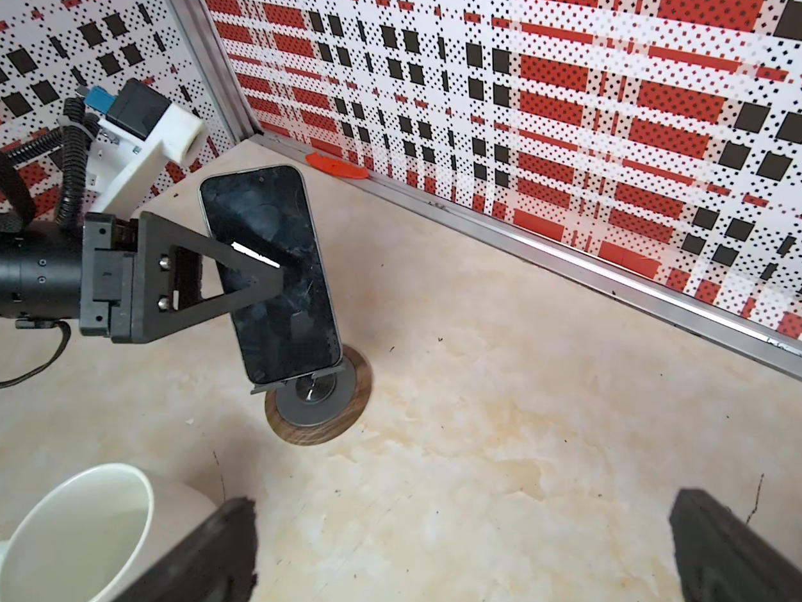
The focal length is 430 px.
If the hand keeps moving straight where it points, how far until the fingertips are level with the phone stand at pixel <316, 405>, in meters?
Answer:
0.230
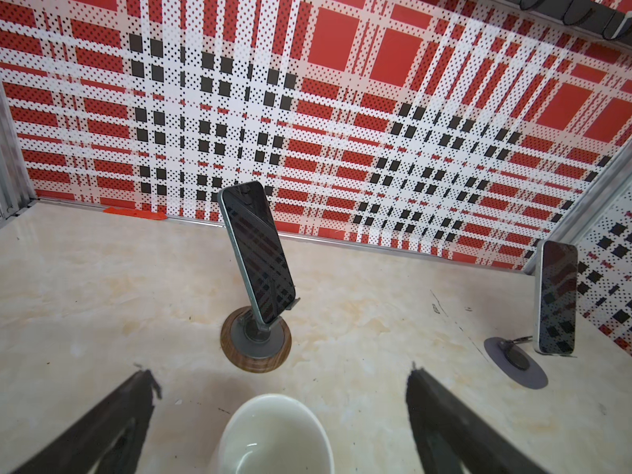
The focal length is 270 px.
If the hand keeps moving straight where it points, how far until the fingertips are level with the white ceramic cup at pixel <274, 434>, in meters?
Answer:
0.065
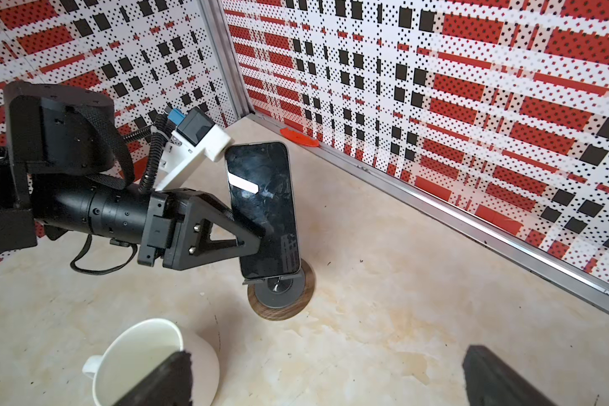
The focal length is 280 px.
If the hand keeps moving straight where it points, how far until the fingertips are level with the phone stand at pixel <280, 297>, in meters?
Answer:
0.229
